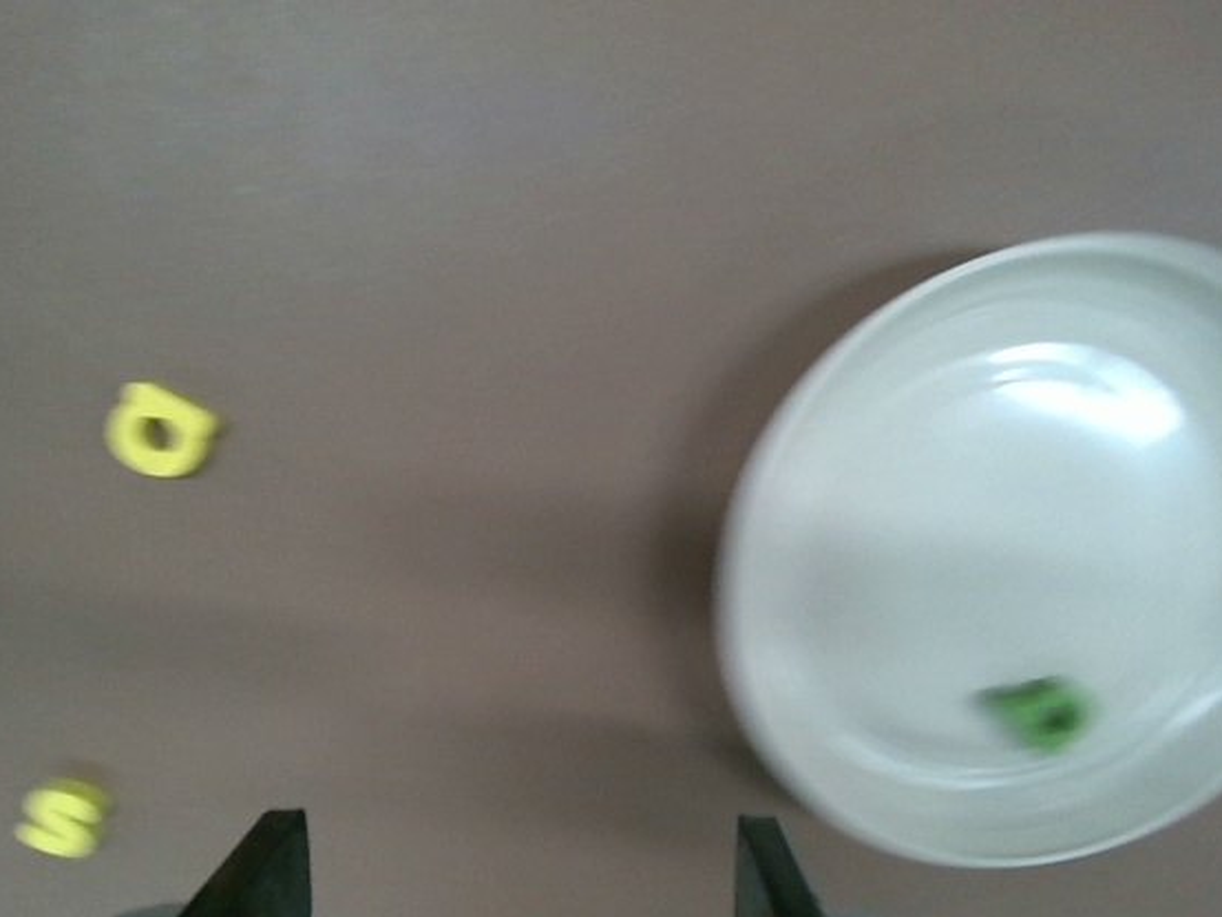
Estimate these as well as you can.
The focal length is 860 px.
Grasp planning: width of the yellow letter seen at (160, 431)? Reply in plain English.
Answer: Edge to edge, the yellow letter seen at (160, 431) spans 2.8 centimetres.
Estimate how far from the lens the yellow letter seen at (160, 431) is. Reply in plain English.
Answer: As far as I can tell, the yellow letter seen at (160, 431) is 25.7 centimetres from the camera.
